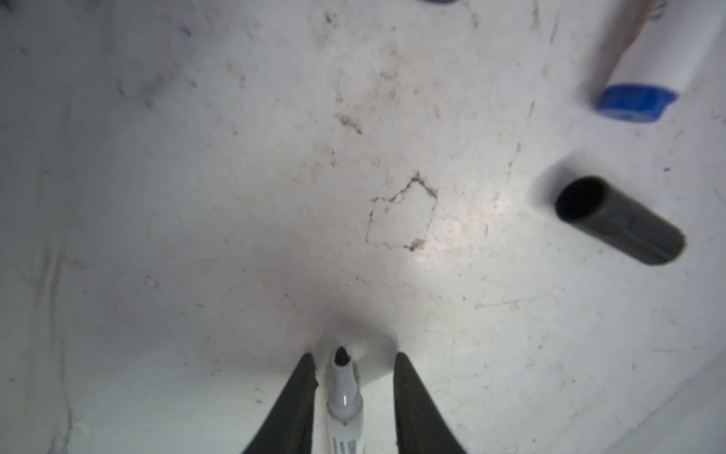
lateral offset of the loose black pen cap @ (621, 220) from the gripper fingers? 73mm to the right
